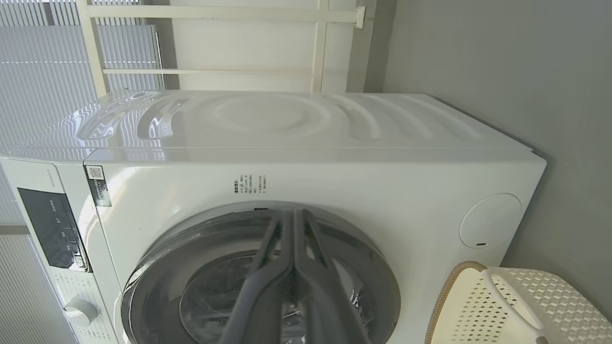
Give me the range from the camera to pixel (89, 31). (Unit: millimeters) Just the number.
878
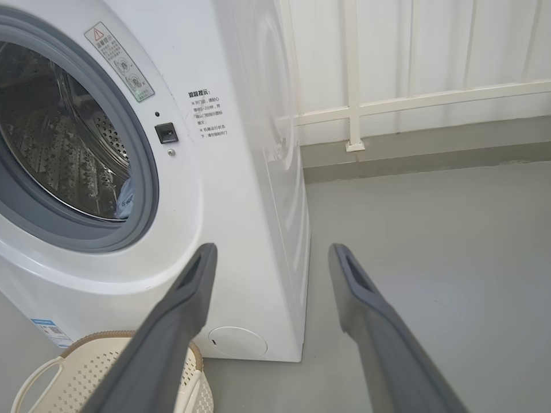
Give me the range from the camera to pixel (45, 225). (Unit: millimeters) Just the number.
435
